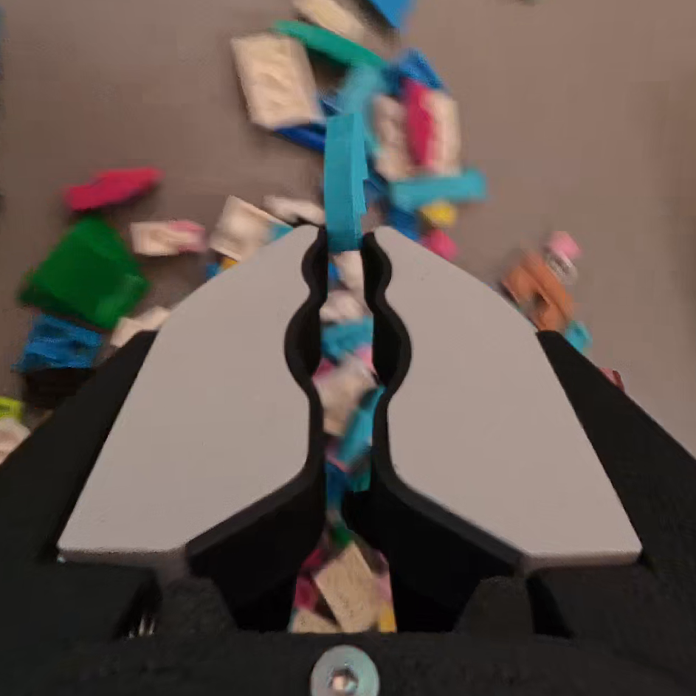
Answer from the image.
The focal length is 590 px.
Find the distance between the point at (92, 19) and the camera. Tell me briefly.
In camera coordinates, the point at (92, 19) has a depth of 14.9 centimetres.
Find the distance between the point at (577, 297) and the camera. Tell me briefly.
In camera coordinates, the point at (577, 297) has a depth of 20.6 centimetres.
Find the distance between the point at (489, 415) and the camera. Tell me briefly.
In camera coordinates, the point at (489, 415) has a depth of 8.2 centimetres.
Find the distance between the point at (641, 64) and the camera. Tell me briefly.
In camera coordinates, the point at (641, 64) has a depth of 19.7 centimetres.
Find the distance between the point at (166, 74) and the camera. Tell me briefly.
In camera coordinates, the point at (166, 74) has a depth of 15.7 centimetres.
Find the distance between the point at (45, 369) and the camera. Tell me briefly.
In camera coordinates, the point at (45, 369) has a depth of 16.2 centimetres.
